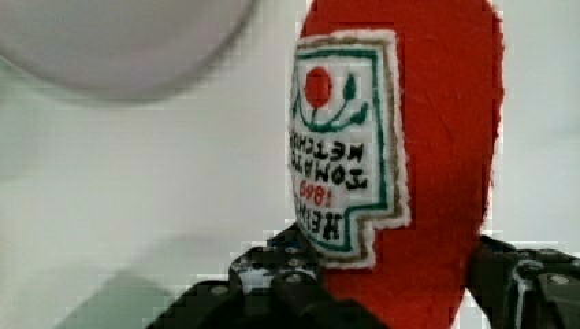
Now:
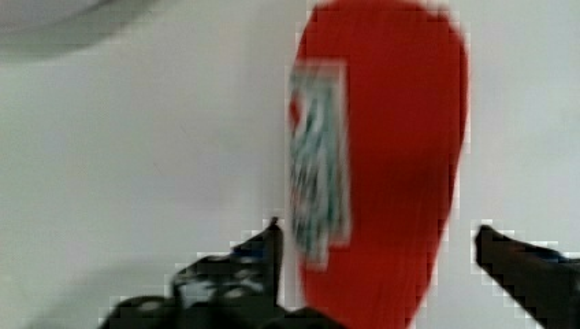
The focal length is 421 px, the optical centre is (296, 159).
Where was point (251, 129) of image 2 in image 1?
[273, 120]
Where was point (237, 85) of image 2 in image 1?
[265, 95]
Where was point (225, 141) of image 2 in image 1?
[258, 126]
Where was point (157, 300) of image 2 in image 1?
on the gripper
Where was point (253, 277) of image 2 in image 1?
on the gripper
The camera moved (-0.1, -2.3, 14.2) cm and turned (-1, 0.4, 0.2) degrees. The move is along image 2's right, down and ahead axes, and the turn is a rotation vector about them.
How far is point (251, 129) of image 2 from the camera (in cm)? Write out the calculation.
Match in image 1: (273, 120)
Lens distortion: small
With the camera's turn undone = (273, 120) rotated by (1, -0.4, -0.2) degrees = (270, 113)
Disparity in x = 270 − 251 = 19 px
Pixels from centre = 270 − 296 = -26 px
Depth = (focal length × move right − pixels from centre × move ahead) / disparity = (421 × (-0.1) − (-26) × 14.2) / 19 = (-42.1 − (-369.2)) / 19 = 327.1 / 19 = 17.2 cm
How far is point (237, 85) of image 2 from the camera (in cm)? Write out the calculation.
Match in image 1: (265, 95)
Lens distortion: small
With the camera's turn undone = (265, 95) rotated by (1, -0.4, -0.2) degrees = (262, 88)
Disparity in x = 262 − 237 = 25 px
Pixels from centre = 262 − 296 = -34 px
Depth = (focal length × move right − pixels from centre × move ahead) / disparity = (421 × (-0.1) − (-34) × 14.2) / 25 = (-42.1 − (-482.8)) / 25 = 440.7 / 25 = 17.6 cm
